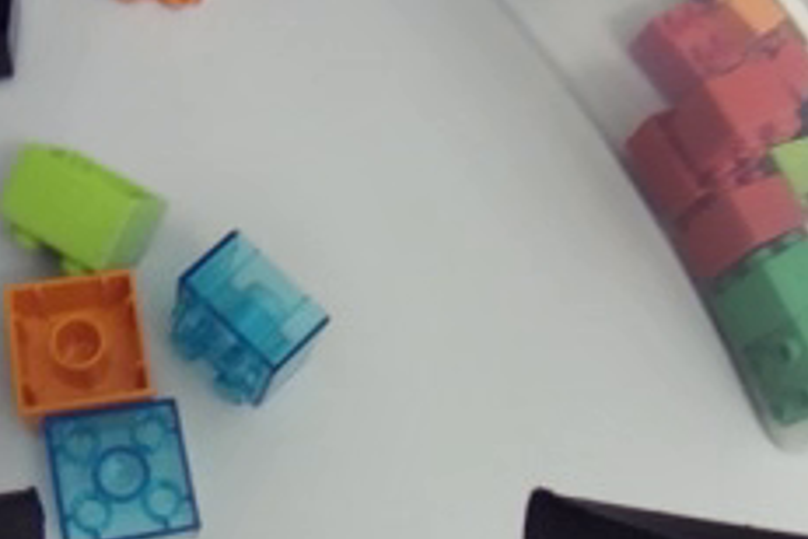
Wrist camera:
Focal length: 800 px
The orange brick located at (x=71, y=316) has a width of 1.3 in.
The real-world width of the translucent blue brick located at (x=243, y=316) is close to 1.3 in.
